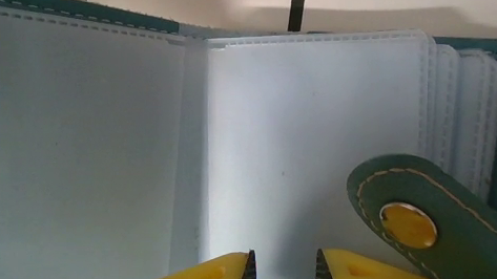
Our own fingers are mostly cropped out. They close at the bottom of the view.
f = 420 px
gripper to the teal strap: go left or go right? Format: JSON

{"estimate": "right"}

How much do the fingers need to go left or right to get in line with the flat teal-blue folding card holder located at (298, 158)? In meters, please. Format: JSON Use signs: + is left.

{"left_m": -0.003}

Which way is the brass snap from the gripper, left or right? Format: JSON

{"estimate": "right"}

Seen from my wrist camera, is the brass snap above or below my line, and how far? In meters, please. Format: JSON Use signs: + is down.

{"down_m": -0.027}

how much up/down does the arm need to go, in the gripper's own frame, to face the teal strap straight on
In meters, please. Format: JSON Use signs: + is down.

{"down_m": -0.024}

